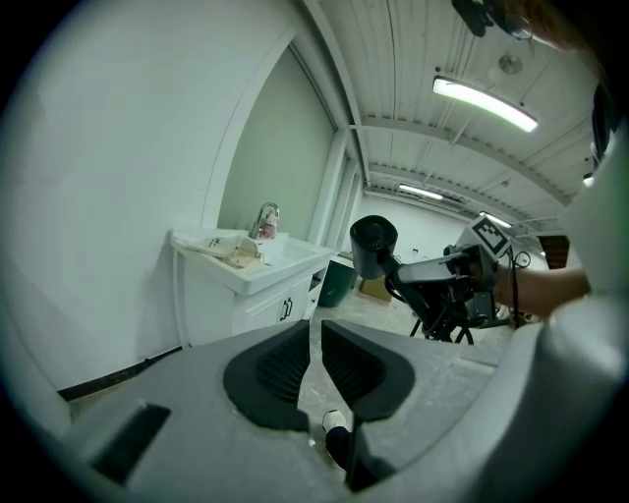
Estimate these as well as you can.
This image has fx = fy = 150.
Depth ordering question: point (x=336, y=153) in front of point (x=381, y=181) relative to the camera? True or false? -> true
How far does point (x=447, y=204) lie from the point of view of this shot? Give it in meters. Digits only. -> 3.74
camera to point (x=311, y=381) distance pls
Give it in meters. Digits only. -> 0.83
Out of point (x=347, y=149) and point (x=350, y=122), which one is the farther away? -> point (x=347, y=149)
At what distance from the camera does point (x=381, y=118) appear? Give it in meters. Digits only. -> 1.82
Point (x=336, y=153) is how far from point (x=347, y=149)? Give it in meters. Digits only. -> 0.82
